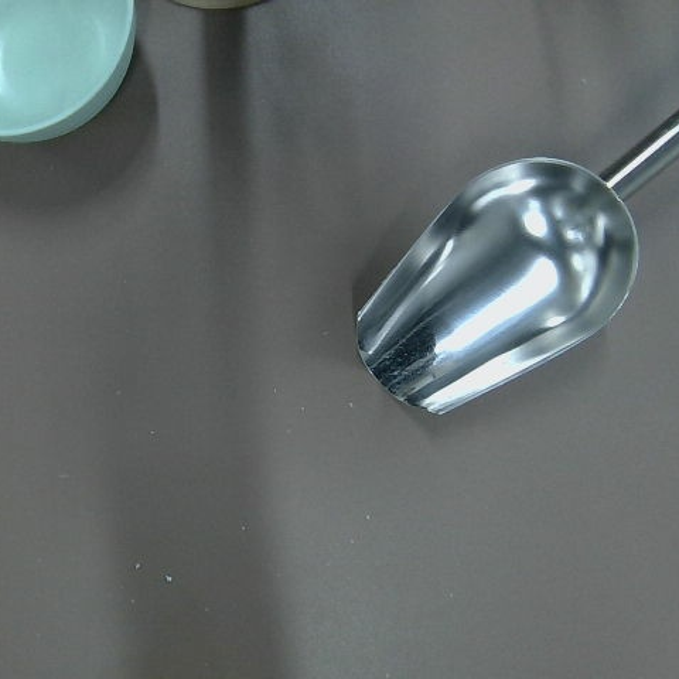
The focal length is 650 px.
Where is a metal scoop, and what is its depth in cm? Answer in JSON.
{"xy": [504, 283], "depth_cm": 34.5}
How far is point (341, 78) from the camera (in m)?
0.38
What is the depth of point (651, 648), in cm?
35.2
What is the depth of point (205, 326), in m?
0.38
